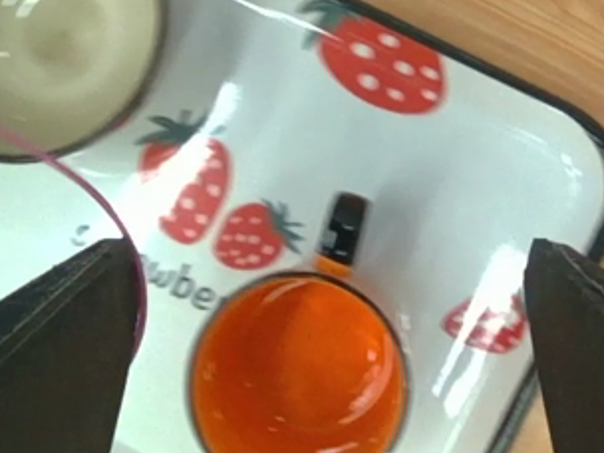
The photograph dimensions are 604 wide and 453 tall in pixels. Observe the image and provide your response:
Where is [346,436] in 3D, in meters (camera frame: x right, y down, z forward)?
(0.019, 0.086, 0.362)

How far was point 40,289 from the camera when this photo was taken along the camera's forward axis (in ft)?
0.391

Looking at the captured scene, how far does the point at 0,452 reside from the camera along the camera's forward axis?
94 mm

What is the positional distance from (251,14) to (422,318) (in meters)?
0.172

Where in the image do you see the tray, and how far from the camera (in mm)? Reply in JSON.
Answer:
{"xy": [511, 153], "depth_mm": 409}

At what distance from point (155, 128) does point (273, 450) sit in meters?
0.168

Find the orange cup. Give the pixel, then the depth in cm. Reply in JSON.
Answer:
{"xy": [299, 382], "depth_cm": 37.9}

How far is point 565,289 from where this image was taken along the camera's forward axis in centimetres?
12.3

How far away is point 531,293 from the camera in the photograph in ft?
0.479

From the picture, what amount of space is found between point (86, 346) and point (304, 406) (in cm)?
26.8

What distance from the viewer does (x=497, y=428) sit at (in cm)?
40.9

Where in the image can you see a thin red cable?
[110,211]

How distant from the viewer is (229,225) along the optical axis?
42.7 cm

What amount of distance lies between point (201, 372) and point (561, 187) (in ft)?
0.624

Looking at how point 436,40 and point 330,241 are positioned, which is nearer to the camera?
point 330,241

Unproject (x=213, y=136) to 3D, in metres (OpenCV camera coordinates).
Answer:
(-0.044, -0.046, 0.427)

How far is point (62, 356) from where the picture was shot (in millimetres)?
113

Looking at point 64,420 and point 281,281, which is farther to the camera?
point 281,281

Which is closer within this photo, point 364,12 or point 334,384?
point 334,384

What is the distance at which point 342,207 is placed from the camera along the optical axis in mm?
349
